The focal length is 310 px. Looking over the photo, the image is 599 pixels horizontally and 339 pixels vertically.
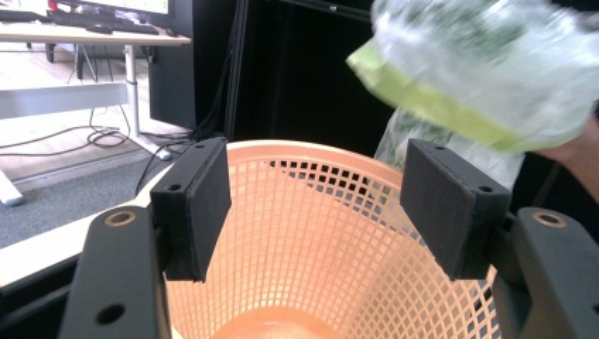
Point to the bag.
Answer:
(488, 64)

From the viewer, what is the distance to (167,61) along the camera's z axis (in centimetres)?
196.0

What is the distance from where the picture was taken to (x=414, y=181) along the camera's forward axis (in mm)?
109

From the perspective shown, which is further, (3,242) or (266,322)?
(3,242)

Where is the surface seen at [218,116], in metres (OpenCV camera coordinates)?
(-0.554, -0.363, 2.085)

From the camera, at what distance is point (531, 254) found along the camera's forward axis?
0.062m

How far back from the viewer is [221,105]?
6.694 ft

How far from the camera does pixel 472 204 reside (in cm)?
7.6

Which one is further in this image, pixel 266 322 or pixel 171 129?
pixel 171 129

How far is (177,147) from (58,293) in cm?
224.4

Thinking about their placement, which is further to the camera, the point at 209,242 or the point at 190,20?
the point at 190,20

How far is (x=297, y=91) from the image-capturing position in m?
1.609

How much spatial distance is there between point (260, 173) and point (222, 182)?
21.9cm

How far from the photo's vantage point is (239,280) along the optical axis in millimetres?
351

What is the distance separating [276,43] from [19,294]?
5.362ft

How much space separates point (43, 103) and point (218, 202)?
6.839 feet

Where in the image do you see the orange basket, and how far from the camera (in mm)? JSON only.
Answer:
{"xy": [332, 233], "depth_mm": 359}

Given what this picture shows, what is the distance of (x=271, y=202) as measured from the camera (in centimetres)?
34.7

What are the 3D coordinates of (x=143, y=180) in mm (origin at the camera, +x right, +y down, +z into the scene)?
(-905, 60, 1769)
